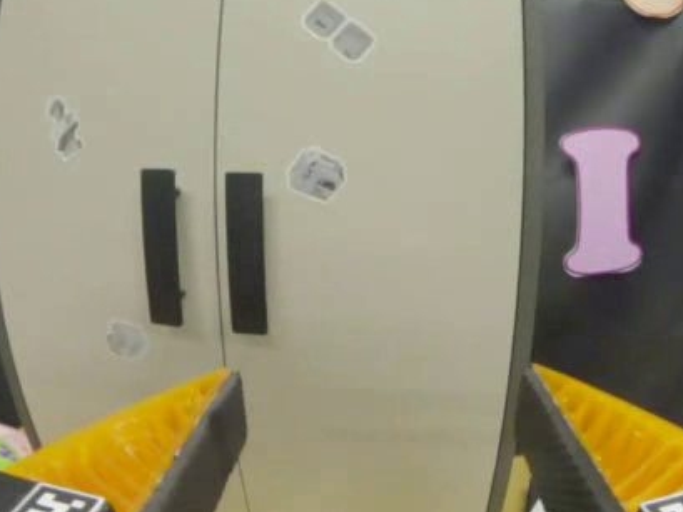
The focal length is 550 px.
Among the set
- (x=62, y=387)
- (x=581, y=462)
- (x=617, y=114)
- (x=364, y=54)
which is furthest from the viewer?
(x=617, y=114)

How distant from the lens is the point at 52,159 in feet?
1.448

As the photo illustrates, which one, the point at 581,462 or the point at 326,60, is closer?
the point at 581,462

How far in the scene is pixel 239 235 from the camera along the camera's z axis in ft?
1.337

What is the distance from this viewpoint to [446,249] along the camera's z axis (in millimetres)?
431

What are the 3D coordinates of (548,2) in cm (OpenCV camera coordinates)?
(39.4, -53.8, 85.9)

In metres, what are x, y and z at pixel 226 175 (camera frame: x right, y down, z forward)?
(-0.088, -0.067, 0.395)

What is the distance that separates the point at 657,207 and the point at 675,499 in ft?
3.381

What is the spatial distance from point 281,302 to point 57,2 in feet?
1.260

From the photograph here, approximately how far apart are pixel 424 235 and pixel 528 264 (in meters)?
0.091

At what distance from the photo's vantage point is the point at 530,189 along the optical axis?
0.407 meters

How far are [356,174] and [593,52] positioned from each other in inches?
28.74

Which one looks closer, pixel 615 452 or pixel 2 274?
pixel 615 452

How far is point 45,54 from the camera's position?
0.418m

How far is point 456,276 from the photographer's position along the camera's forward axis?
0.436 meters

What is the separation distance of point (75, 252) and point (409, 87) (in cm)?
34.6

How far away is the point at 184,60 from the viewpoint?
1.354 ft

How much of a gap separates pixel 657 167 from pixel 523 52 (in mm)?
696

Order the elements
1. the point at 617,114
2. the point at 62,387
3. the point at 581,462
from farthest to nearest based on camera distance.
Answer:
the point at 617,114
the point at 62,387
the point at 581,462

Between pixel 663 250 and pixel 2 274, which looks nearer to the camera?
pixel 2 274

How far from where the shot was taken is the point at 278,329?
0.466m

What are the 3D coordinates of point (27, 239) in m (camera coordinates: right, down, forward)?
(-0.309, -0.007, 0.465)

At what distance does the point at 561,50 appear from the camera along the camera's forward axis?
872 mm
